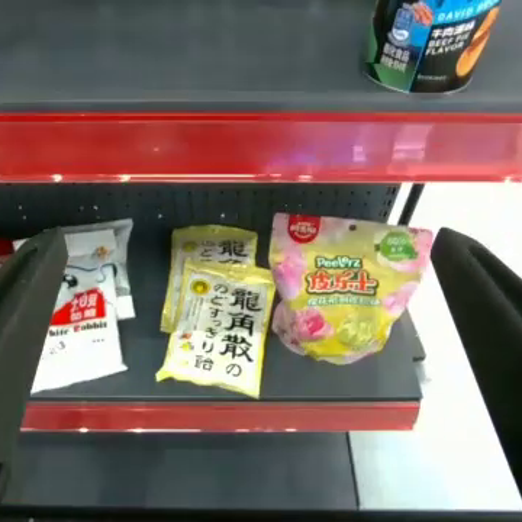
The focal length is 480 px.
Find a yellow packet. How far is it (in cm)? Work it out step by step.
Location: (219, 313)
Edges: (179, 316), (266, 332)
Apparent size = sqrt((266 - 179)^2 + (332 - 316)^2) = 88 px
Physical size ≈ 11.7 cm
Distance from the camera = focal length * physical size / apparent size = 480 * 11.7 / 88 = 63.8 cm
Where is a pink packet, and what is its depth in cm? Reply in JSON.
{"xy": [345, 283], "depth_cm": 54.6}
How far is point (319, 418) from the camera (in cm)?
60.6
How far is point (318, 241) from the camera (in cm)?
52.9
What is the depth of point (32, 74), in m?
0.285
